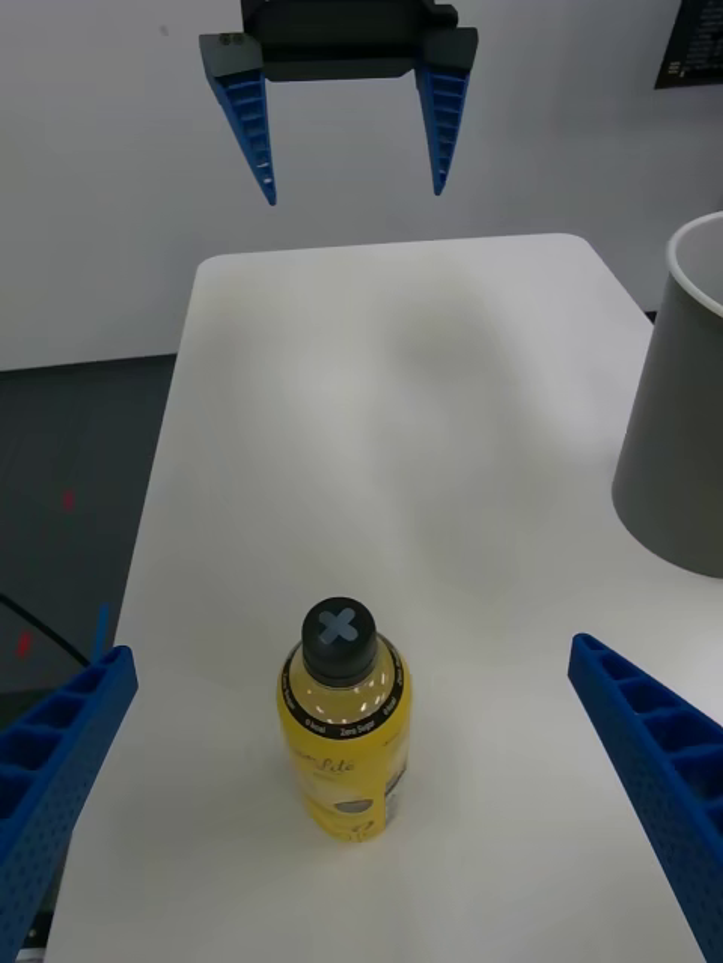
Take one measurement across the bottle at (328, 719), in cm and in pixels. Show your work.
Real size ~ 5.6 cm
Opposite edges: (280, 719), (408, 719)
Apparent size = 408 - 280 = 128 px
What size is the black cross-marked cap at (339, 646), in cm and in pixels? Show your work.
Real size ~ 3.5 cm
Opposite edges: (339, 598), (339, 686)
Apparent size = 686 - 598 = 88 px
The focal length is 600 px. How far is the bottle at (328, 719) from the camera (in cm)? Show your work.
Distance = focal length * real size / apparent size = 600 * 5.6 / 128 = 26.2 cm
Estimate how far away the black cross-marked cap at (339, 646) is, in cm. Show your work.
Distance = focal length * real size / apparent size = 600 * 3.5 / 88 = 23.9 cm
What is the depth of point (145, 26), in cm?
133.9
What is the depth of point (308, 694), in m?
0.250
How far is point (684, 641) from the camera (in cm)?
44.9
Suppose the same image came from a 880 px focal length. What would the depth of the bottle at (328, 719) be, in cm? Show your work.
Distance = focal length * real size / apparent size = 880 * 5.6 / 128 = 38.5 cm
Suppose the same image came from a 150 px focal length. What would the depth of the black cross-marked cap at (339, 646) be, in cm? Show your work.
Distance = focal length * real size / apparent size = 150 * 3.5 / 88 = 6.0 cm
